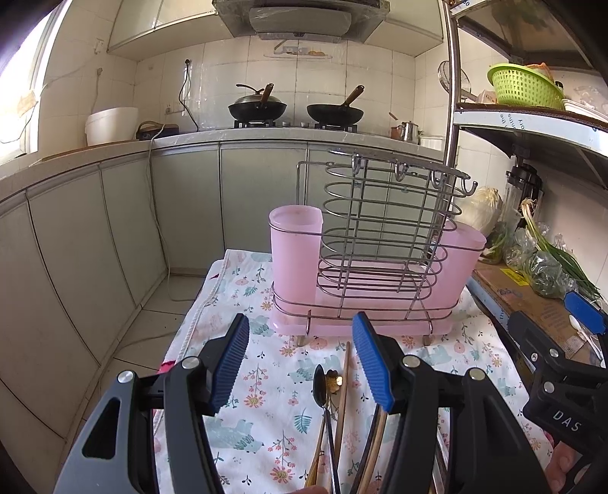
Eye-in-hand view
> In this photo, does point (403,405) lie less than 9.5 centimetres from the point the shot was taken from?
yes
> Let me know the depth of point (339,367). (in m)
0.265
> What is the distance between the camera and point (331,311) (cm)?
29.9
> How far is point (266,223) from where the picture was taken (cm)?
109.6
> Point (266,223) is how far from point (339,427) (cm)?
99.2
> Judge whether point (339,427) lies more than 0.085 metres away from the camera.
yes
